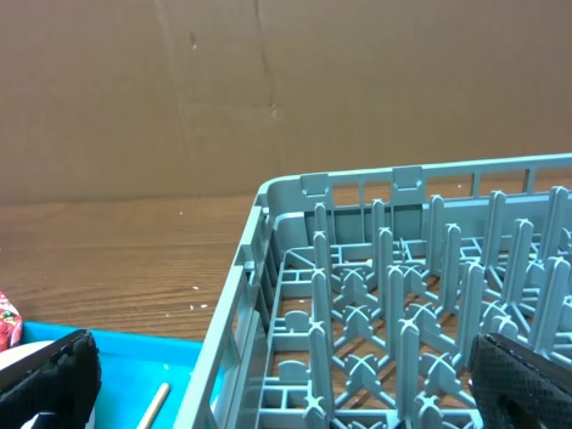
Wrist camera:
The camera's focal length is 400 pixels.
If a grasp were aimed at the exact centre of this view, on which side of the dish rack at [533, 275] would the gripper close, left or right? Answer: Left
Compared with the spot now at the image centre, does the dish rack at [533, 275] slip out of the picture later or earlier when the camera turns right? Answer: Later
